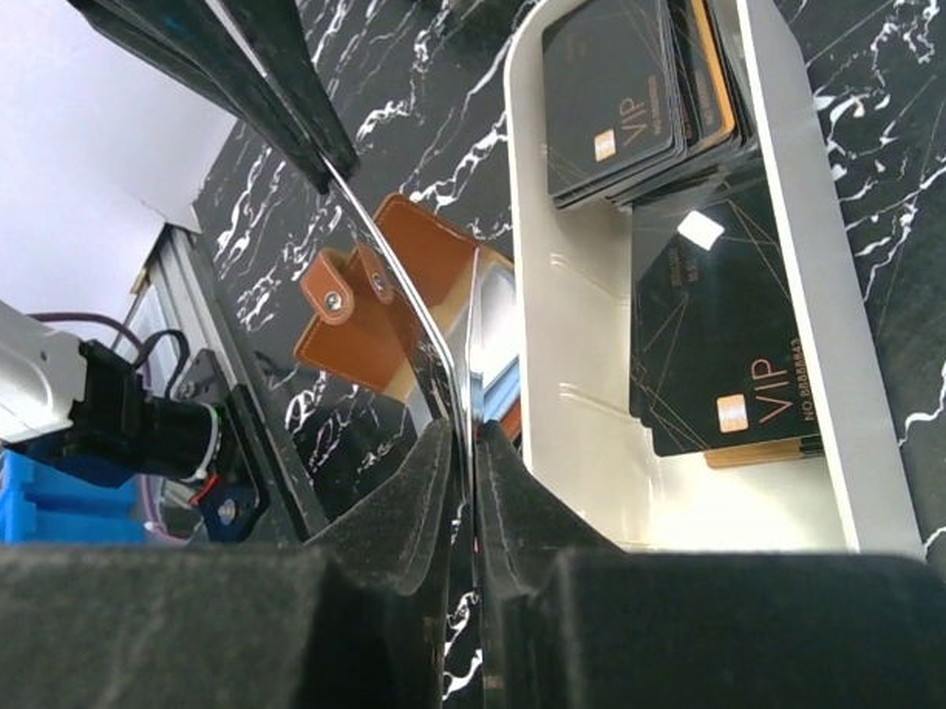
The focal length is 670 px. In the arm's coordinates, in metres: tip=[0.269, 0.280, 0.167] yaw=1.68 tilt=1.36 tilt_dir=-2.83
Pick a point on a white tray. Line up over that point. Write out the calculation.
White tray: pixel (687, 498)
Going straight down, the gripper lands at: (737, 513)
Error right in the picture: about -0.019 m
Error up in the picture: about 0.008 m
Picture right, in the arm's axes = (cos(yaw), sin(yaw)) = (cos(1.68), sin(1.68)) = (-0.109, 0.994)
Picture up, in the arm's axes = (-sin(yaw), cos(yaw)) = (-0.994, -0.109)
Move = error right * picture right + error up * picture up = -0.019 * (-0.109, 0.994) + 0.008 * (-0.994, -0.109) = (-0.006, -0.020) m
Goal = tip + move = (0.269, 0.280) + (-0.006, -0.020) = (0.263, 0.260) m
Distance to move = sqrt((-0.006)^2 + (-0.020)^2) = 0.021 m
Lined up to begin with (within 0.02 m)? 0.021 >= 0.02, so no
